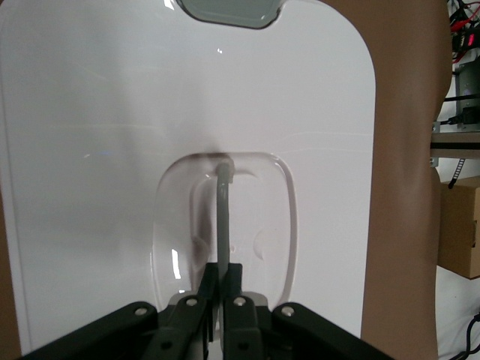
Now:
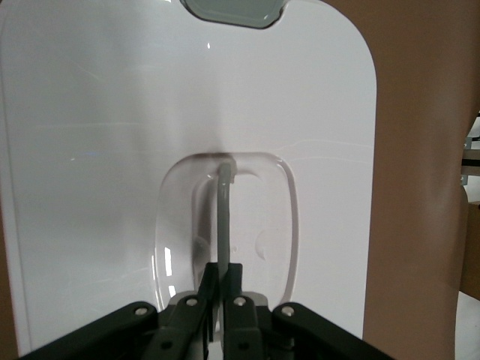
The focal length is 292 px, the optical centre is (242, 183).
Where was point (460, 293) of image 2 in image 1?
[437, 267]
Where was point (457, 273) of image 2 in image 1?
[434, 249]
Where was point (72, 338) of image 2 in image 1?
on the gripper
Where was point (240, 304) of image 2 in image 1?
on the gripper
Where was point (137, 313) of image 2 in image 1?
on the gripper
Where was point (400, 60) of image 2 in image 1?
hidden
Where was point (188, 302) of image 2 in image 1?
on the gripper
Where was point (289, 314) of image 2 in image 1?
on the gripper
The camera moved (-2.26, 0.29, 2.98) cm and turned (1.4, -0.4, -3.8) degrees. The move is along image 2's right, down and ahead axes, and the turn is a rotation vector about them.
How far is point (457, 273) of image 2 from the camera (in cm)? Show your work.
In image 1: (434, 249)
Lens distortion: small
With the camera's turn undone = (434, 249) rotated by (-1.4, 0.4, 3.8) degrees = (433, 270)
Disparity in x = 433 - 457 = -24 px
Pixels from centre = 433 - 242 = 191 px
Depth = (focal length * move right - pixels from centre * move ahead) / disparity = (292 * (-2.26) - 191 * 2.98) / (-24) = (-659.92 - 569.18) / (-24) = -1229.1 / (-24) = 51.2 cm
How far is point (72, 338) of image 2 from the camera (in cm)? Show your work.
In image 1: it moves with the camera, so can't triangulate
Depth: about 9.5 cm
